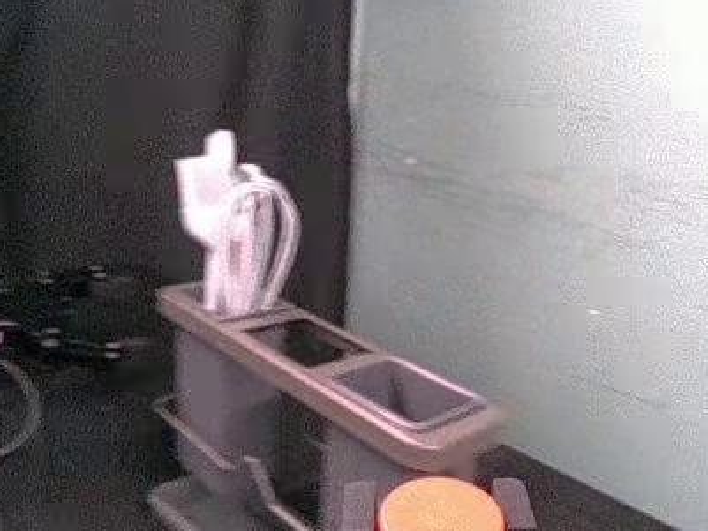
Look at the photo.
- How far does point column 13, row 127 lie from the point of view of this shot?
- Approx. 869 mm
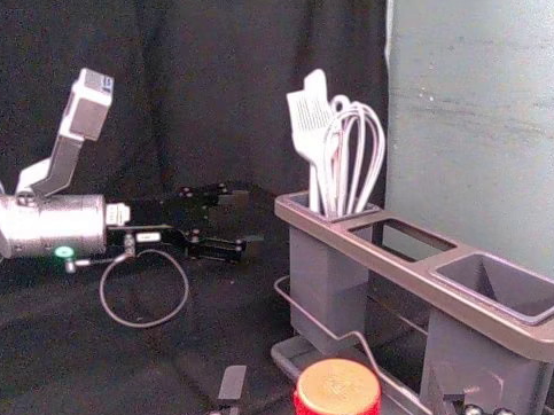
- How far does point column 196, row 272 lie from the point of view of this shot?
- Approx. 581 mm
